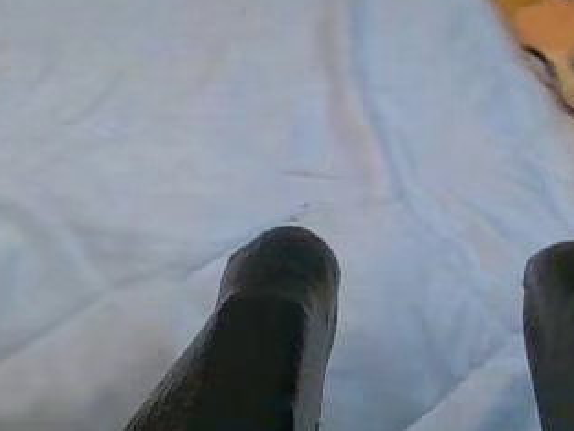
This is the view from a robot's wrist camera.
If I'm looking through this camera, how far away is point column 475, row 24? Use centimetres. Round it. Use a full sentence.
Relative to the camera, point column 475, row 24 sits at a depth of 58 cm.
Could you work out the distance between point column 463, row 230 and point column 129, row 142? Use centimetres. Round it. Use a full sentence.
Taking depth into account, point column 463, row 230 and point column 129, row 142 are 19 cm apart.
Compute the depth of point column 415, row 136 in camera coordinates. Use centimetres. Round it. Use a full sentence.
Along the camera's viewing axis, point column 415, row 136 is 44 cm out.
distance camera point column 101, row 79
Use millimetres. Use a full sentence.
The camera is separated from point column 101, row 79 by 491 mm.
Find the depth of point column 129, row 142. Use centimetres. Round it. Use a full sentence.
From where the picture was taken, point column 129, row 142 is about 43 cm away.
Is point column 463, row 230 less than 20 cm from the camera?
no
